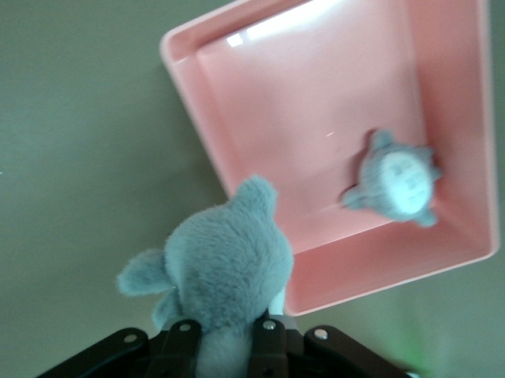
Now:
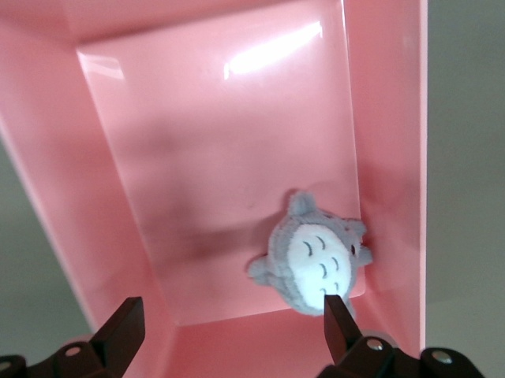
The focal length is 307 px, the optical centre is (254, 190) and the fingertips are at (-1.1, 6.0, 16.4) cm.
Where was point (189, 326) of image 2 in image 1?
[300, 253]
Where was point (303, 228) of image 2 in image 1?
[388, 156]
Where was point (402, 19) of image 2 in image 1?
out of view
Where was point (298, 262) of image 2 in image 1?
[389, 181]
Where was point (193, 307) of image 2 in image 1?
[300, 239]
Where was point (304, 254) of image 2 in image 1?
[392, 175]
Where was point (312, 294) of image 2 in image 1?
[403, 203]
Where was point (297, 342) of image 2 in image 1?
[388, 248]
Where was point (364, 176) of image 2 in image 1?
[428, 108]
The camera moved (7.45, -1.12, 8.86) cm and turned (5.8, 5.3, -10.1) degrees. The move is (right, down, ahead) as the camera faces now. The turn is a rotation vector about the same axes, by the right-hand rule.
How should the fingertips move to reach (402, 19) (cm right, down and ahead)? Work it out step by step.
Match in image 1: out of view, so can't triangulate
Depth by eye ≈ 17.4 cm
Right of the camera ≈ 8.5 cm
Down from the camera ≈ -9.9 cm
From the fingertips = (right, down, depth) − fingertips = (8.5, -9.9, 17.4) − (-1.1, 6.0, 16.4) = (9.6, -15.9, 1.0) cm
Is that point where the fingertips would close? no
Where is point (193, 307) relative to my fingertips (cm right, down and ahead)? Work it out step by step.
Match in image 1: (300, 239)
Lens distortion: small
Without the rotation = (300, 239) rotated by (-5.8, -5.3, 10.1) degrees = (260, 276)
Shift in x = 260 − 193 = 67 px
Pixels from centre = 260 − 254 = 6 px
Depth = (focal length × move right − pixels from centre × move ahead) ÷ shift = (307 × 7.45 − 6 × 8.86) ÷ 67 = (2287.15 − 53.16) ÷ 67 = 2233.99 ÷ 67 = 33.3 cm
Right of the camera ≈ -6.6 cm
Down from the camera ≈ 12.9 cm
From the fingertips = (right, down, depth) − fingertips = (-6.6, 12.9, 33.3) − (-1.1, 6.0, 16.4) = (-5.5, 6.9, 16.9) cm
Is that point where the fingertips would close? no
